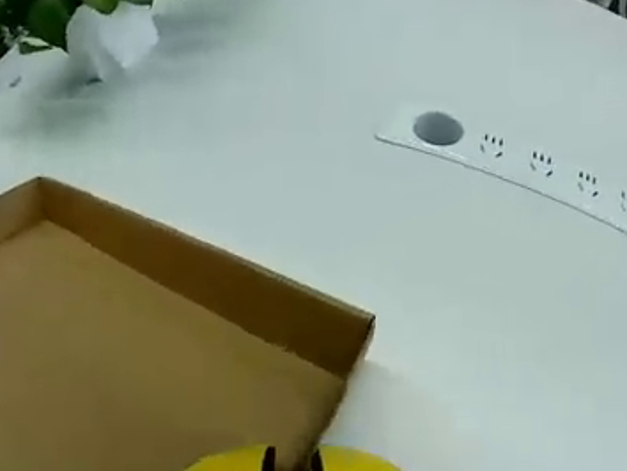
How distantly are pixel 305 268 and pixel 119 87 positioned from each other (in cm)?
39.0

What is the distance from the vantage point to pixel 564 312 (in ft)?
0.60

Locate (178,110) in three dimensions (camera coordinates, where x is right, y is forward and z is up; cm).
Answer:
(-13.6, 35.3, 13.2)

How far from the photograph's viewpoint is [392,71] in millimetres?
334

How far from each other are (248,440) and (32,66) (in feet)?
3.33

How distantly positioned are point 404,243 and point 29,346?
0.24 m

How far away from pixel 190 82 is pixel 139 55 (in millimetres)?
164

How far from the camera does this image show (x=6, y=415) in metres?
0.12

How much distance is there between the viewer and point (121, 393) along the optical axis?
149mm

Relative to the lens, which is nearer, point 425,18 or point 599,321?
point 599,321

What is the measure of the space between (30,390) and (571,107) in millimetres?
471

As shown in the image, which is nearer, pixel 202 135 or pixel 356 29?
pixel 202 135

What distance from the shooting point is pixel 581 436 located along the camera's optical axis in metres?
0.14

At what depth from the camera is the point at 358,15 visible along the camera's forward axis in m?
0.43

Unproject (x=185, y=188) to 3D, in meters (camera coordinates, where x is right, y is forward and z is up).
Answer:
(-0.101, 0.282, 0.039)

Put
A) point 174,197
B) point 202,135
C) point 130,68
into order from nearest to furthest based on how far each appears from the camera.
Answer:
1. point 174,197
2. point 202,135
3. point 130,68

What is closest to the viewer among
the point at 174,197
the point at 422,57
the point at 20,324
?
the point at 20,324

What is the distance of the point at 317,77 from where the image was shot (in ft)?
1.13

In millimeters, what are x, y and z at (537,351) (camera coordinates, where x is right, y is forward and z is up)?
(126, 174, -60)

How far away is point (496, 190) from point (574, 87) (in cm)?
20.9

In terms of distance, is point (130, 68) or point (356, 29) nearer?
point (356, 29)

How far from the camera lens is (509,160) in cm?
25.3

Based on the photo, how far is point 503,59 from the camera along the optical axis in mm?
336
